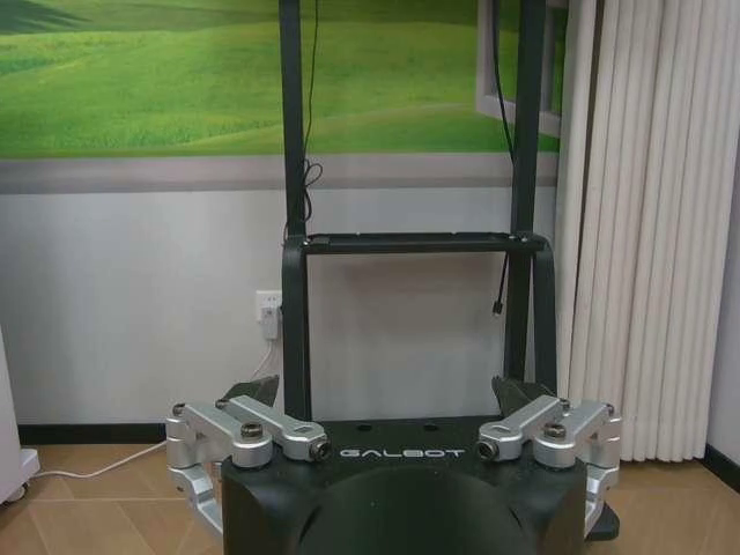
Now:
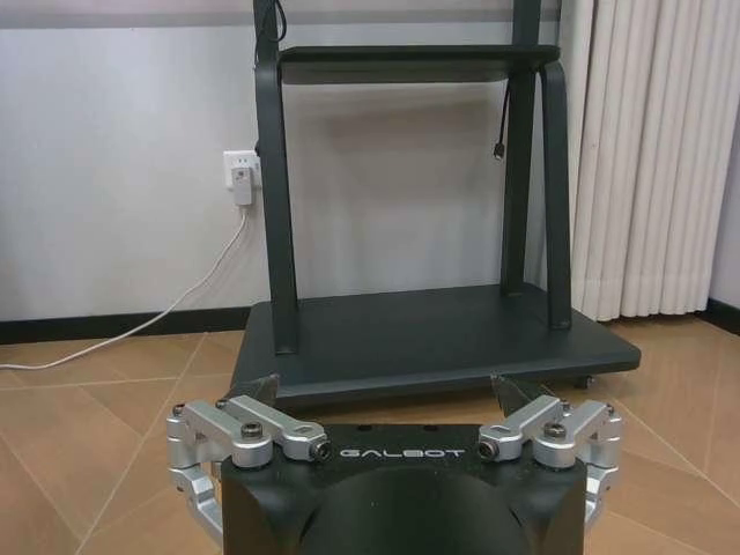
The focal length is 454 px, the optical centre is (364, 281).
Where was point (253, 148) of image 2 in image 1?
[281, 290]
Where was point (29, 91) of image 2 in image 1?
[101, 240]
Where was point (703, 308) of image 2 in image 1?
[701, 455]
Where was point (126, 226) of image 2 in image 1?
[169, 349]
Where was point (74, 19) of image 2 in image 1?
[142, 186]
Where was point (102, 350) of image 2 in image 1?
[139, 461]
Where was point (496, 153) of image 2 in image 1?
[495, 310]
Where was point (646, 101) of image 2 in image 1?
[635, 269]
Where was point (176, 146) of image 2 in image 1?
[216, 285]
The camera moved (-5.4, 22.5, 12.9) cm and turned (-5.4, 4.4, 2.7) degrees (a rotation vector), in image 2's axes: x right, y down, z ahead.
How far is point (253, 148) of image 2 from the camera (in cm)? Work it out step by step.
In image 1: (281, 290)
Lens distortion: small
With the camera's turn undone = (281, 290) rotated by (5.4, -4.4, -2.7) degrees = (244, 252)
Parallax in y = 252 - 148 = 104 px
Pixels from centre = 252 - 281 = -29 px
Depth = (focal length · move down - pixels from centre · move ahead) / parallax = (454 · 22.5 - (-29) · 12.9) / 104 = (10215 - (-374.1)) / 104 = 10589.1 / 104 = 101.8 cm
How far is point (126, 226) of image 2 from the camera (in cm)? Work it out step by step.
In image 1: (169, 349)
Lens distortion: small
With the camera's turn undone = (169, 349) rotated by (5.4, -4.4, -2.7) degrees = (131, 318)
Parallax in y = 318 - 226 = 92 px
Pixels from centre = 318 - 281 = 37 px
Depth = (focal length · move down - pixels from centre · move ahead) / parallax = (454 · 22.5 - 37 · 12.9) / 92 = (10215 - 477.3) / 92 = 9737.7 / 92 = 105.8 cm
